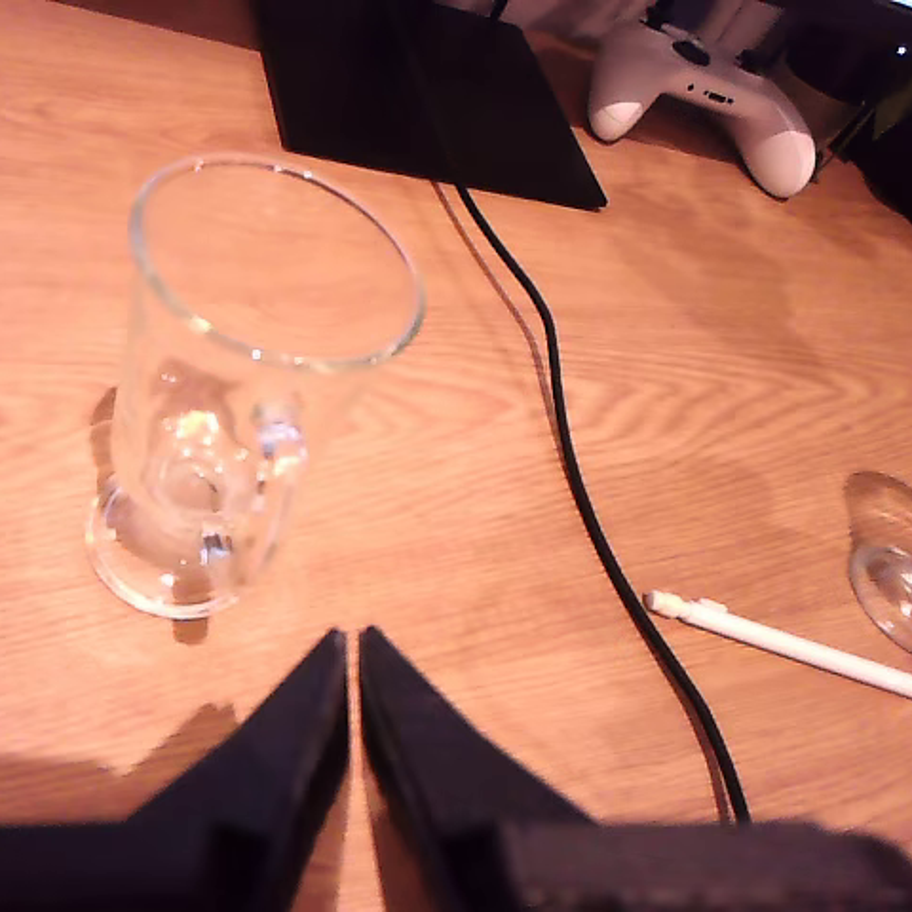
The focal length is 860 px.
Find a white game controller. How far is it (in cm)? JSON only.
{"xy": [645, 61], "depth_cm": 52.1}
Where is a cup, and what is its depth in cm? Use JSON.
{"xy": [278, 293], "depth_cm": 21.8}
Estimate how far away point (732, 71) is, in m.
0.539
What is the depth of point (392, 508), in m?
0.300
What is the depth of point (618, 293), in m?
0.432
